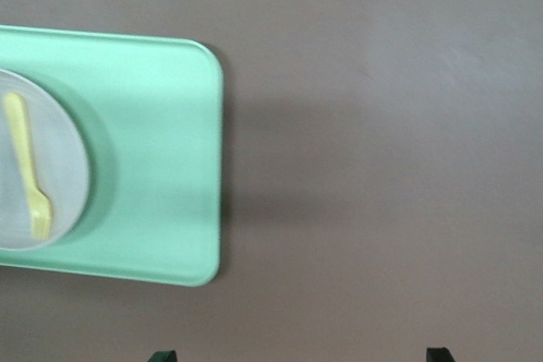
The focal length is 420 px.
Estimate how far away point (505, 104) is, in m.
0.42
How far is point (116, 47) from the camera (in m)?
0.43
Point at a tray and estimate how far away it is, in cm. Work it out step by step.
Pixel: (140, 97)
Edge pixels: (97, 274), (101, 33)
Size in the image = √((101 − 97)² + (274 − 33)²) = 241 px
Real size ≈ 27.0 cm
Distance = focal length × real size ÷ size in the image = 420 × 27.0 ÷ 241 = 47.1 cm
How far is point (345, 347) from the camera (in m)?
0.50
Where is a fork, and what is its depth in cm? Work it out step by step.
Pixel: (14, 103)
Edge pixels: (13, 91), (46, 239)
Size in the image = √((46 − 13)² + (239 − 91)²) = 152 px
Real size ≈ 16.3 cm
Distance = focal length × real size ÷ size in the image = 420 × 16.3 ÷ 152 = 45.0 cm
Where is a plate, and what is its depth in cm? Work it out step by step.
Pixel: (60, 154)
Edge pixels: (34, 83), (34, 248)
Size in the image = 248 − 83 = 165 px
Real size ≈ 18.5 cm
Distance = focal length × real size ÷ size in the image = 420 × 18.5 ÷ 165 = 47.1 cm
